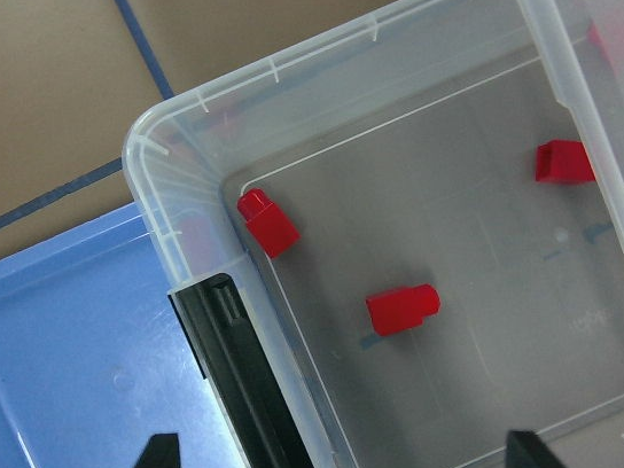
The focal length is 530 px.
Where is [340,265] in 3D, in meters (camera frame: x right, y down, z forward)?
(0.025, 0.028, 0.470)

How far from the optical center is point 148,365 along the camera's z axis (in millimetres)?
469

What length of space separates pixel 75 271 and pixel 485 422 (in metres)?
0.390

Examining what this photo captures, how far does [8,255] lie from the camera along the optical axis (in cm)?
46.8

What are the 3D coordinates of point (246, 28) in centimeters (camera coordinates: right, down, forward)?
(-5.8, -18.2, 47.2)

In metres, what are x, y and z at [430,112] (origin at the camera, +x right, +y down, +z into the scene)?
(0.105, -0.107, 0.471)

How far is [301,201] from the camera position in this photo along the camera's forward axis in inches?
18.47

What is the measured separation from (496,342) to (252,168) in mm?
266

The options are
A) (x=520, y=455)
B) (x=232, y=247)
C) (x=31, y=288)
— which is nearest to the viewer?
(x=520, y=455)

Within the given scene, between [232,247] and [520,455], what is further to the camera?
[232,247]

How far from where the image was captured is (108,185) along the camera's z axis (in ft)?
1.545

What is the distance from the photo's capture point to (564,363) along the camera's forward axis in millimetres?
473

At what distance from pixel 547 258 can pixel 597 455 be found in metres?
0.183

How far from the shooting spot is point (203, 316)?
0.298 metres

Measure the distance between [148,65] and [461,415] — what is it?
0.418 meters

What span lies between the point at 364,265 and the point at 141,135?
236 millimetres

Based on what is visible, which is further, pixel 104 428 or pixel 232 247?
pixel 104 428

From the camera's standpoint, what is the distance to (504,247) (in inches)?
18.61

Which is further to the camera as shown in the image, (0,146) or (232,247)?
(0,146)

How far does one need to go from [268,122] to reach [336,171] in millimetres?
110

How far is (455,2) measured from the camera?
0.315 m

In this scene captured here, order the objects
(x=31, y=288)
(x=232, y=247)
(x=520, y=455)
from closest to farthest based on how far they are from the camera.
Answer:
1. (x=520, y=455)
2. (x=232, y=247)
3. (x=31, y=288)

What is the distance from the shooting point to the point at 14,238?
46.9 centimetres
